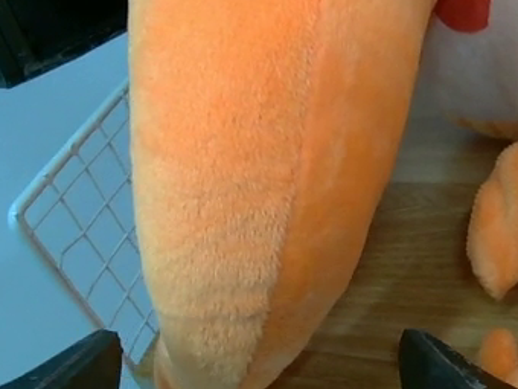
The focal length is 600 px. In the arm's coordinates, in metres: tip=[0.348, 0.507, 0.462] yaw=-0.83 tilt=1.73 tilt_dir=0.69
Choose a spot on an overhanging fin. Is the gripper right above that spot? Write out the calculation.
Overhanging fin: pixel (229, 194)
Going straight down, the gripper lands at: (259, 340)
Offset right in the image: about 0.010 m, ignoring height (the point only appears left of the landing spot because of the viewpoint)
Offset up in the image: about -0.009 m, ignoring height (the point only appears above the landing spot because of the viewpoint)
Image right, in the arm's axes = (cos(yaw), sin(yaw)) = (cos(-0.83), sin(-0.83)) = (0.675, -0.738)
Image up, in the arm's axes = (-sin(yaw), cos(yaw)) = (0.738, 0.675)
Move = offset right * image right + offset up * image up = 0.010 * (0.675, -0.738) + (-0.009) * (0.738, 0.675) = (0.000, -0.013) m
New position = tip + move = (0.348, 0.507) + (0.000, -0.013) = (0.348, 0.494) m
Length of the move = sqrt(0.000^2 + (-0.013)^2) = 0.013 m
Lined up (within 0.02 m)? 0.013 < 0.02, so yes
